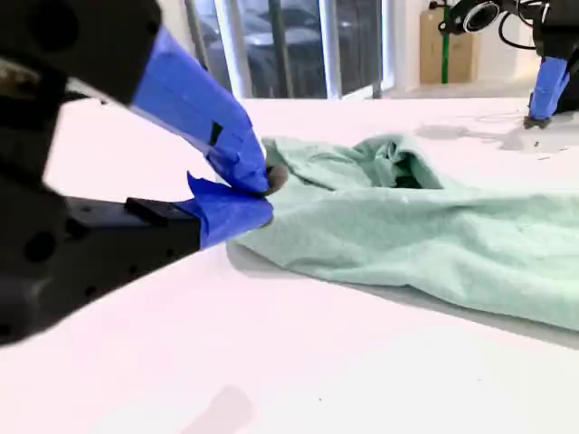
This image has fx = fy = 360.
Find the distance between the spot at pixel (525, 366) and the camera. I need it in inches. 5.5 in
